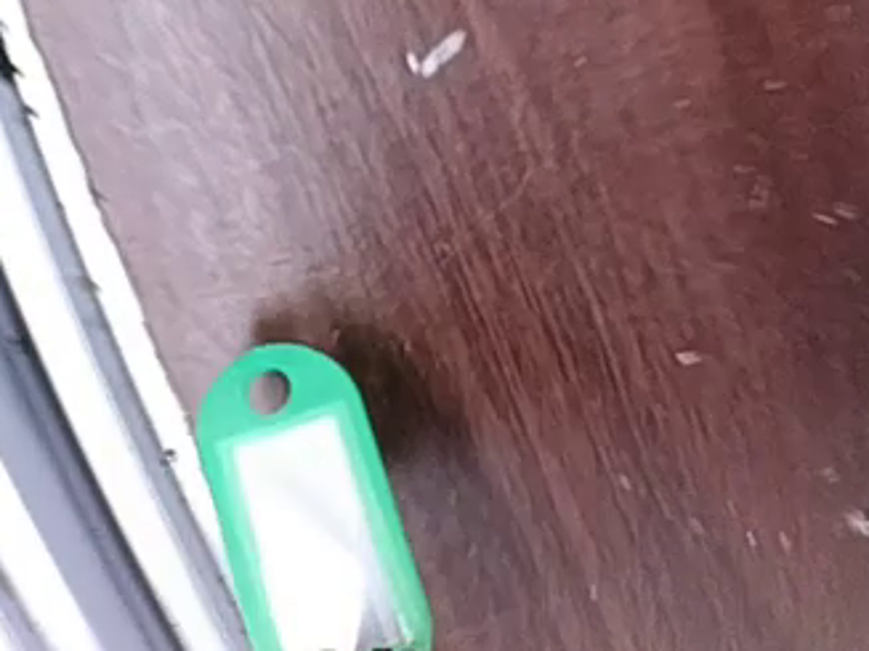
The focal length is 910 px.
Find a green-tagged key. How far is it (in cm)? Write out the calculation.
Pixel: (314, 532)
Edges: (223, 539), (390, 486)
Size in pixels = √((390 - 223)² + (539 - 486)²) = 175 px
Physical size ≈ 2.1 cm
Depth = focal length × physical size / size in pixels = 910 × 2.1 / 175 = 10.9 cm
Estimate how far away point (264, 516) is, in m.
0.100
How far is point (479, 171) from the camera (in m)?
0.118
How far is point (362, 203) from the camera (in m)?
0.121
